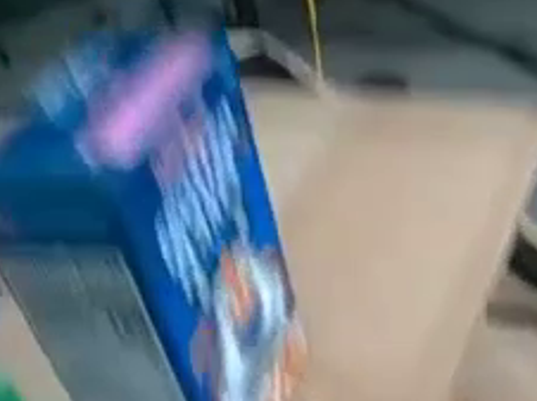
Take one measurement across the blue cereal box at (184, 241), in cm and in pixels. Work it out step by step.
True size ≈ 7.6 cm
Endpoints: (31, 327), (267, 195)
Size in pixels = √((267 − 31)² + (327 − 195)²) = 270 px
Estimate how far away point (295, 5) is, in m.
3.219
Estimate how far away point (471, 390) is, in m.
0.450
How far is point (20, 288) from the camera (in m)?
0.183
